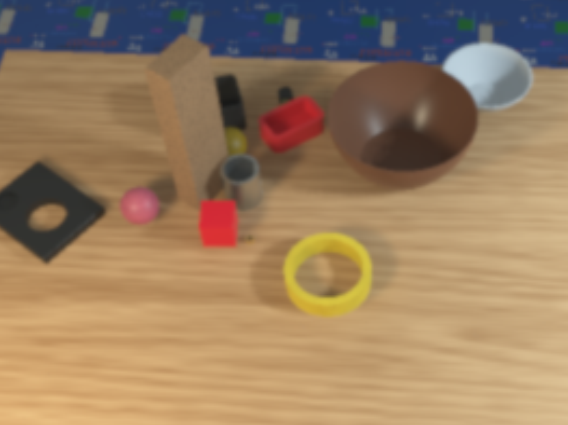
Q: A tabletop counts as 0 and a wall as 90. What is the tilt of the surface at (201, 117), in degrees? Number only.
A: 90
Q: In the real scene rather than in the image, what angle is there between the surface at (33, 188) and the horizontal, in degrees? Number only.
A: 1
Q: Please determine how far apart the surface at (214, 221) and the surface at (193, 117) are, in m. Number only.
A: 0.117
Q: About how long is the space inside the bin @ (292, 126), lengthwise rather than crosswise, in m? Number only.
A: 0.061
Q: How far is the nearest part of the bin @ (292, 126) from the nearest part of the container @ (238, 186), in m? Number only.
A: 0.052
